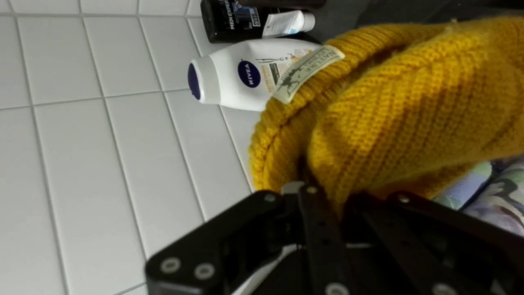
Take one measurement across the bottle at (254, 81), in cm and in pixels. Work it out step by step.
Actual size ≈ 10.7 cm
Edges: (252, 40), (256, 110)
Size in the image = √((256 − 252)² + (110 − 40)²) = 70 px
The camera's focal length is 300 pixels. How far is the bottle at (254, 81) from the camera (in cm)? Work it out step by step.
Depth = focal length × actual size ÷ size in the image = 300 × 10.7 ÷ 70 = 45.9 cm
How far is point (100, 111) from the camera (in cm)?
38.2
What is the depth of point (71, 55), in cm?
39.6
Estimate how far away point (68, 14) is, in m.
0.413
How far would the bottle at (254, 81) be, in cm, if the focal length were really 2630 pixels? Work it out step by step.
Depth = focal length × actual size ÷ size in the image = 2630 × 10.7 ÷ 70 = 402.0 cm
